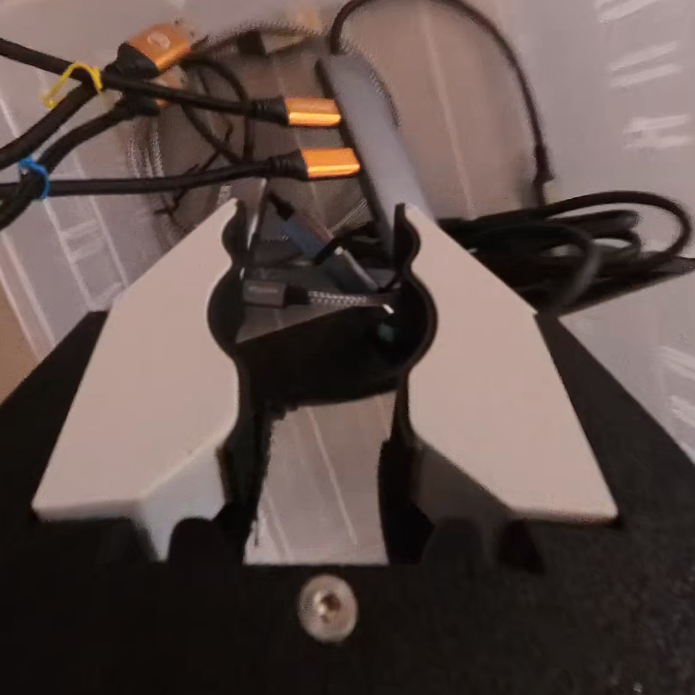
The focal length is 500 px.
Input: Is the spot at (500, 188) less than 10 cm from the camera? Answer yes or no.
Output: no
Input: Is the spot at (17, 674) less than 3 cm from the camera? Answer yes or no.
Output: no
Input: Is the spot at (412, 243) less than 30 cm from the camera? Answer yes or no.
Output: yes
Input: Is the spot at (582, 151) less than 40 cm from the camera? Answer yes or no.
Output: yes
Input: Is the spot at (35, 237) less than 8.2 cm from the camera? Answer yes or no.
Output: no
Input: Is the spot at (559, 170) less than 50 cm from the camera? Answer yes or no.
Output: yes
